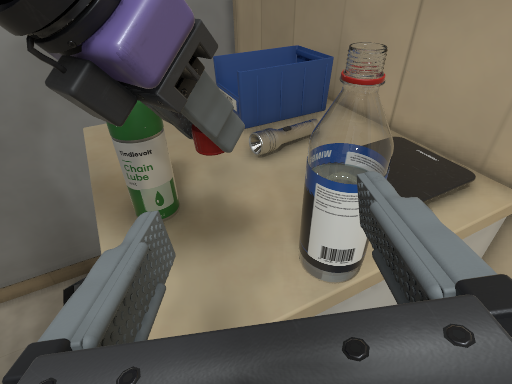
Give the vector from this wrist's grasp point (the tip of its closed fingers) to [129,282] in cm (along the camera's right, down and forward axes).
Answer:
(-4.6, 1.9, -4.4)

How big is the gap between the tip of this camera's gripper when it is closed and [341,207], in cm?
15.3

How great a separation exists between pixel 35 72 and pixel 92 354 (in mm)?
1240

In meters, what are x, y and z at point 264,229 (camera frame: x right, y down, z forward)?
(0.012, 0.052, 0.428)

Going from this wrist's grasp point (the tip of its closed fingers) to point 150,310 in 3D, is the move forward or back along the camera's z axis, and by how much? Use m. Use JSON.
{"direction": "back", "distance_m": 0.031}

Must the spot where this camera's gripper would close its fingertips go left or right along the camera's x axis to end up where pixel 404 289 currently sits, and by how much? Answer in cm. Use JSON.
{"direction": "right", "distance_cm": 4.8}

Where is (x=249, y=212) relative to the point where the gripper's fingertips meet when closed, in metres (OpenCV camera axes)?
(-0.012, 0.018, 0.305)

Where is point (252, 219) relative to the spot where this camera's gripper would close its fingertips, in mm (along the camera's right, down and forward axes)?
(-7, 27, 292)

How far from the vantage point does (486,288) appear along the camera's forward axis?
7.1 cm

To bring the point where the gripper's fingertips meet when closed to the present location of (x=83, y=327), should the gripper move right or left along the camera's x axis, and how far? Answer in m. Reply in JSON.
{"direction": "left", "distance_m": 0.052}

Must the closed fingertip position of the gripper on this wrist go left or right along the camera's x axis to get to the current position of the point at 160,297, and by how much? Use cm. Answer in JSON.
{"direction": "left", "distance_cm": 4.2}

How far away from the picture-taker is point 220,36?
1.22 meters

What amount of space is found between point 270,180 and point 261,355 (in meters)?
0.47

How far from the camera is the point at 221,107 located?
0.747 ft

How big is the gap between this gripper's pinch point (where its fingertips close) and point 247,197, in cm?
33.5

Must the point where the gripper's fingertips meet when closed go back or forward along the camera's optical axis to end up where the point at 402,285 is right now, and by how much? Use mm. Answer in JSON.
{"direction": "back", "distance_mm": 49}

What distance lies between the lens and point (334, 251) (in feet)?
1.05

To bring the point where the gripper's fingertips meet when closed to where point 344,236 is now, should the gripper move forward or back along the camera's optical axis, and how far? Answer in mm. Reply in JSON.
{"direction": "forward", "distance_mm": 152}

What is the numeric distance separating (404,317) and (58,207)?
148.2cm

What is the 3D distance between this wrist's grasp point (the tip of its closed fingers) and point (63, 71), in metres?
0.13
